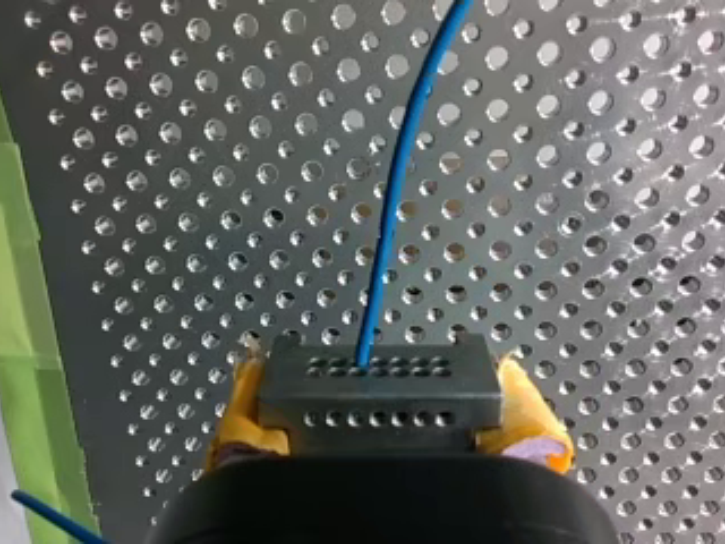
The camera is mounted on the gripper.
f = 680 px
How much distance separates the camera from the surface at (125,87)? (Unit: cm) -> 29.6 cm
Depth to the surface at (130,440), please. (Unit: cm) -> 36.1 cm
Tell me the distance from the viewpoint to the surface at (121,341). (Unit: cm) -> 33.9 cm
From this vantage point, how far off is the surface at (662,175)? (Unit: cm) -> 28.3 cm
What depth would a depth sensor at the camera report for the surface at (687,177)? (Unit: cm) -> 28.2 cm
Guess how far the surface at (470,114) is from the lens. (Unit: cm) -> 28.2 cm
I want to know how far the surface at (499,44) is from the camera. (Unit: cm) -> 27.2 cm
